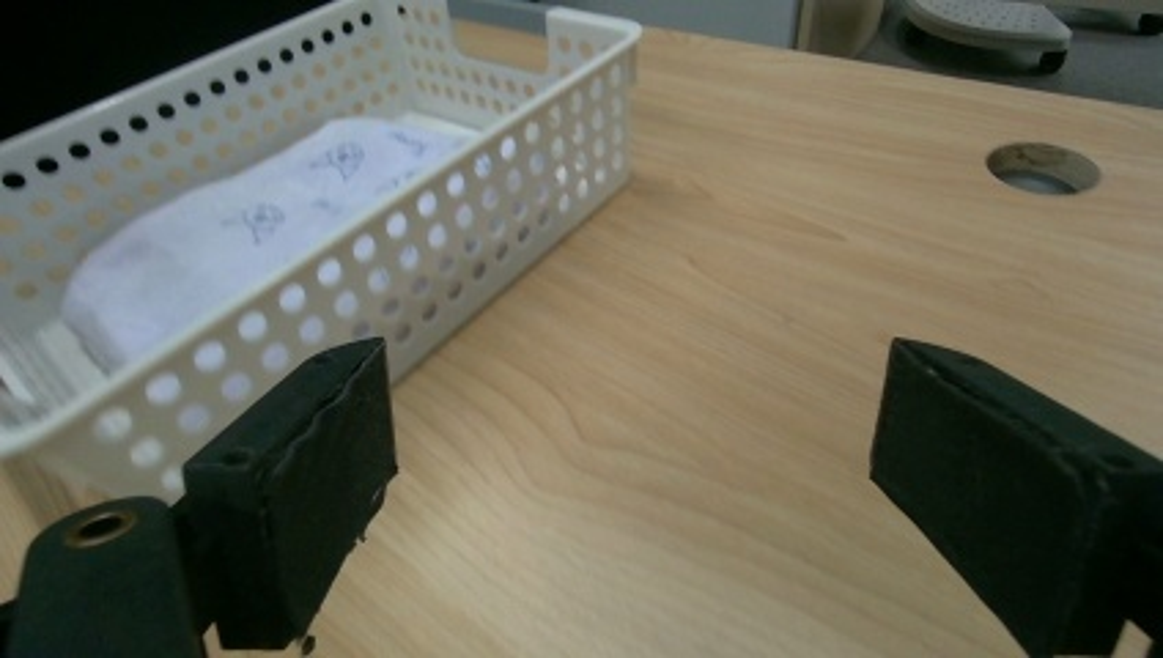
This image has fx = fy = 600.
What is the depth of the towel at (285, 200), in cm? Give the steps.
True size ≈ 18.9 cm
Edges: (70, 327), (411, 127)
Size in the image = √((411 − 70)² + (327 − 127)²) = 395 px
Depth = focal length × true size ÷ size in the image = 600 × 18.9 ÷ 395 = 28.7 cm
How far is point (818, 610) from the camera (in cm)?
17.5
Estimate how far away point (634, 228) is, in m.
0.308
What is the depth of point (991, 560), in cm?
7.0
